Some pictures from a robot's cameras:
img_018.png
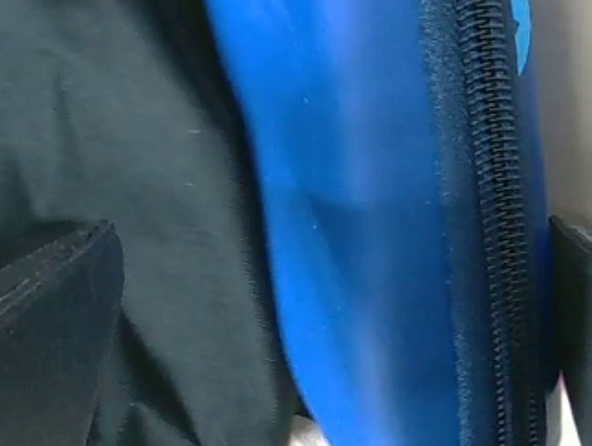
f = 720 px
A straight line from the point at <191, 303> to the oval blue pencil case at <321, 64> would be 10 centimetres long.
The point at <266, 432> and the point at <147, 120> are 10 centimetres apart.
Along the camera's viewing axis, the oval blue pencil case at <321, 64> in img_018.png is 12 centimetres out.
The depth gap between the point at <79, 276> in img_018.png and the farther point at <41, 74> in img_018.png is 7 centimetres.
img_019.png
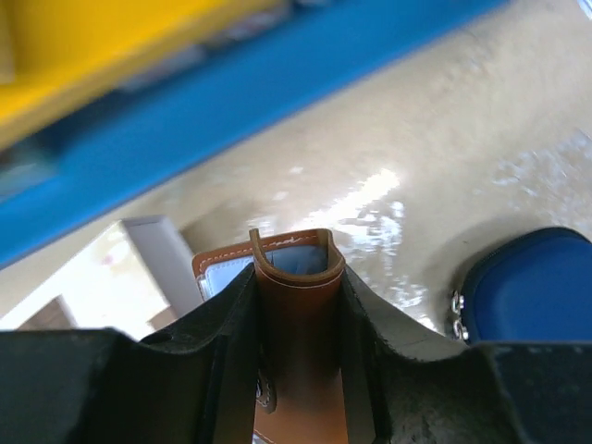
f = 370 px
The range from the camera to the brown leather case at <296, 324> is 12 centimetres.
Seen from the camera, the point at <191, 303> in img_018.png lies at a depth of 21 centimetres.
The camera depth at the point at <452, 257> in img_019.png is 26 centimetres.
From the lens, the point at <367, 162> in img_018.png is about 12 centimetres away.
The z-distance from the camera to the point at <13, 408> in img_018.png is 10 centimetres.
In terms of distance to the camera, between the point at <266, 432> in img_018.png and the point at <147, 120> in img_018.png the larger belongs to the point at <266, 432> in img_018.png.
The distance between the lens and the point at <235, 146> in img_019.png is 27 centimetres.
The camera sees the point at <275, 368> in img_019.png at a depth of 13 centimetres.
